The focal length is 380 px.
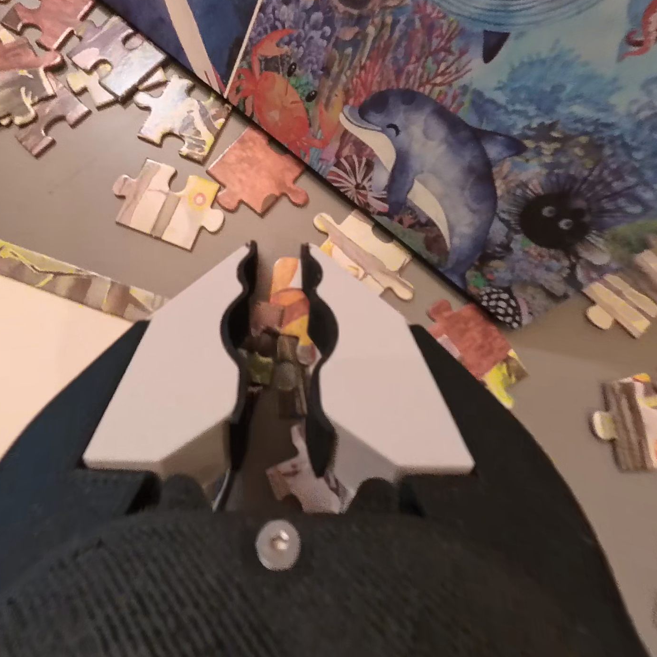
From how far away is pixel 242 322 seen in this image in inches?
4.07

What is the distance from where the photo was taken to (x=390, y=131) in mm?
134

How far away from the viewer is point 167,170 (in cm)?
14.9

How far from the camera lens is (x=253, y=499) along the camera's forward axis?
0.147 metres

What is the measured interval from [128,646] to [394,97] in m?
0.149

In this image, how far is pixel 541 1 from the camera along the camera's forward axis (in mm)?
101

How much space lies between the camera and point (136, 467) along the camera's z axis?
2.47 inches

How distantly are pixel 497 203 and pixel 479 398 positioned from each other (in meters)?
0.083

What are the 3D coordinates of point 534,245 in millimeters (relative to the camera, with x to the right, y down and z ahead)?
(69, -30, 139)

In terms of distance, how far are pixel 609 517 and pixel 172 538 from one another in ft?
0.564

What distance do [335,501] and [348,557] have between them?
0.337 ft

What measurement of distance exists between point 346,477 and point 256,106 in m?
0.143

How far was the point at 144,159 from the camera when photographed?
0.491 ft

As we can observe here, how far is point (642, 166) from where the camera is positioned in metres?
0.115

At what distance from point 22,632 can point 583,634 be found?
6.5 centimetres

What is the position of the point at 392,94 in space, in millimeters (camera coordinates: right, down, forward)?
(22, -82, 127)

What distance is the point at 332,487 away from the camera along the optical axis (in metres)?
0.149

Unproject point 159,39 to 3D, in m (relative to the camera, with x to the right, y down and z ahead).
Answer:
(-0.075, -0.128, 0.146)
